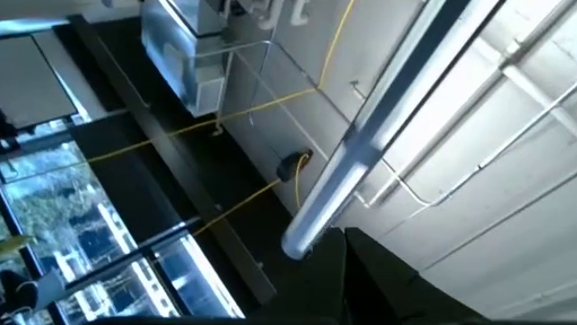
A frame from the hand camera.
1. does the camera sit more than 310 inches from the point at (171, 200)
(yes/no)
No.
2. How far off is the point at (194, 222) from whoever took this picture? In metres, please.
Roughly 3.510 metres.
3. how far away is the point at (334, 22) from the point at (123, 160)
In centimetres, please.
Roughly 234.5 centimetres.
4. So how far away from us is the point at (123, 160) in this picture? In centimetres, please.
Roughly 358.7 centimetres.
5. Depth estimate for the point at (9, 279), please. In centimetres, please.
Roughly 216.2 centimetres.
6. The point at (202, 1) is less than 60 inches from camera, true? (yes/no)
No.
